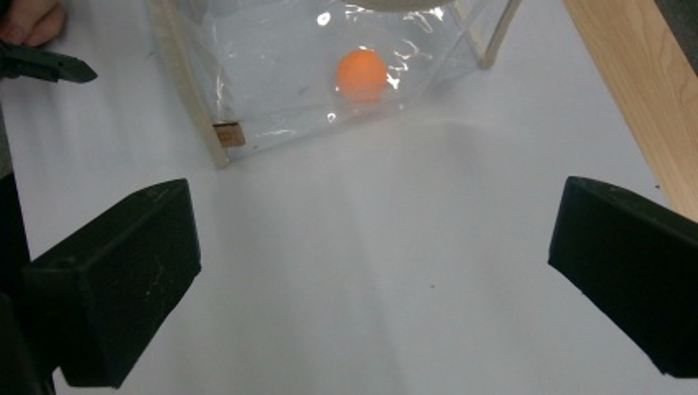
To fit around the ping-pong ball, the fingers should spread 4 cm.
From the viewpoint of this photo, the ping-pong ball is 31 cm away.
